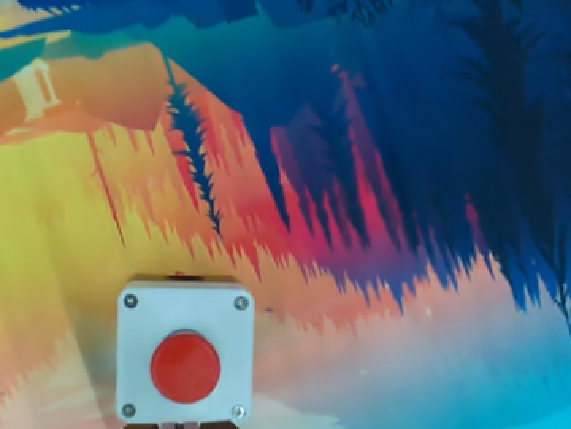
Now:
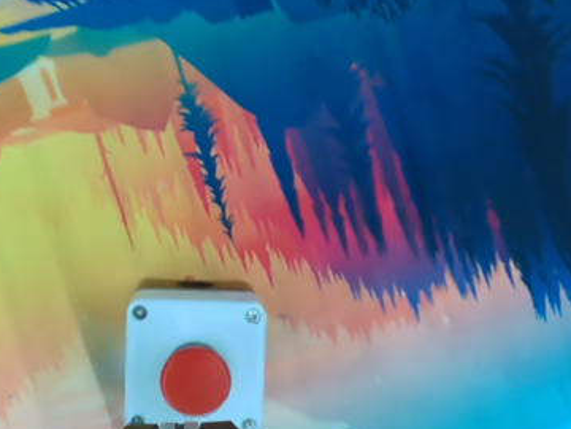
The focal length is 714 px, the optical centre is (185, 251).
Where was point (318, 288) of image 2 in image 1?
[304, 282]
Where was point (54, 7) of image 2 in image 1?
[49, 12]
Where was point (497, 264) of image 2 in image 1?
[476, 257]
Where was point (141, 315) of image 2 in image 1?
[132, 303]
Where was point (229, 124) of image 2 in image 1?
[216, 123]
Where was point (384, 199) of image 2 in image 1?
[367, 194]
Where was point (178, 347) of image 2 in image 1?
[168, 334]
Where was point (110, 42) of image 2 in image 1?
[102, 45]
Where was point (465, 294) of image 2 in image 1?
[446, 286]
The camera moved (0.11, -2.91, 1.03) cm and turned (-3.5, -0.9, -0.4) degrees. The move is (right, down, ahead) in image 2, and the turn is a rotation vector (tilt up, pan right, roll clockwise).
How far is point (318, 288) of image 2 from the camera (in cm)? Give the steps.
Same point in image 1: (304, 282)
Lens distortion: small
Corrected for the turn = (304, 282) rotated by (3.5, 0.9, 0.4) degrees = (315, 239)
Disparity in y = 239 - 288 = -49 px
Pixels from centre = 239 - 251 = -12 px
Depth = (focal length * move down - pixels from centre * move ahead) / disparity = (714 * (-2.91) - (-12) * 1.03) / (-49) = (-2077.74 - (-12.36)) / (-49) = -2065.38 / (-49) = 42.2 cm
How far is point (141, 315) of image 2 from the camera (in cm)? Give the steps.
Same point in image 1: (132, 303)
Lens distortion: small
Corrected for the turn = (132, 303) rotated by (3.5, 0.9, 0.4) degrees = (143, 259)
Disparity in y = 259 - 315 = -56 px
Pixels from centre = 259 - 251 = 8 px
Depth = (focal length * move down - pixels from centre * move ahead) / disparity = (714 * (-2.91) - 8 * 1.03) / (-56) = (-2077.74 - 8.24) / (-56) = -2085.98 / (-56) = 37.2 cm
